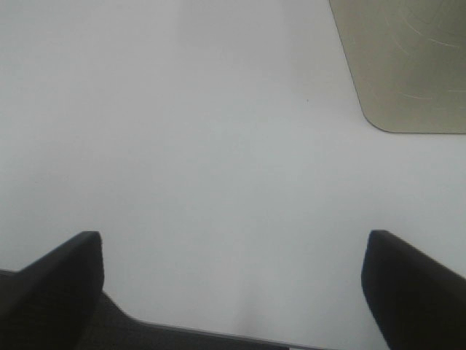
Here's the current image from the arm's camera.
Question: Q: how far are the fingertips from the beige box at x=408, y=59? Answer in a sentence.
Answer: I'd put it at 0.299 m.

